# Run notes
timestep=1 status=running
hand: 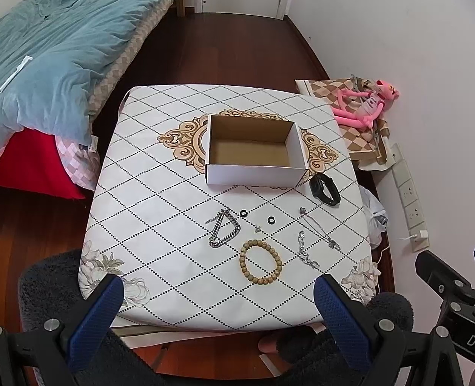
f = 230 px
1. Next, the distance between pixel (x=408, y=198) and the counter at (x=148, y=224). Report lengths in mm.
919 mm
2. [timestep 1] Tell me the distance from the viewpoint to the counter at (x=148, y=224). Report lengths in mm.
395 mm
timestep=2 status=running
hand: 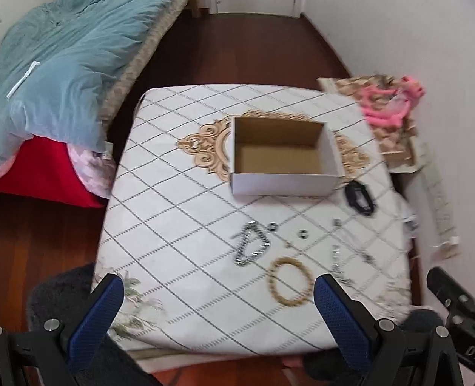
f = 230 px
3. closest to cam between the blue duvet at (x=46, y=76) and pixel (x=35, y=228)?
The blue duvet at (x=46, y=76)
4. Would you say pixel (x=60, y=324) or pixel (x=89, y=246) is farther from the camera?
Pixel (x=89, y=246)
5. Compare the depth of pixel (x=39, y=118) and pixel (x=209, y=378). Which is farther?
Pixel (x=209, y=378)
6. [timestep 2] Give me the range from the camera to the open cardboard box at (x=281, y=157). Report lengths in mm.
444 mm
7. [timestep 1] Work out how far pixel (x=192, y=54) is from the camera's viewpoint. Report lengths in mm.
1435 mm
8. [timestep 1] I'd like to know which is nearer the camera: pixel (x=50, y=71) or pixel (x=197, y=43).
Pixel (x=50, y=71)
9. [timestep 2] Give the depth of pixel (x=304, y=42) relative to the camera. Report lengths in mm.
1603 mm
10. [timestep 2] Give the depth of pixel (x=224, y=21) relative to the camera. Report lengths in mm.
1772 mm
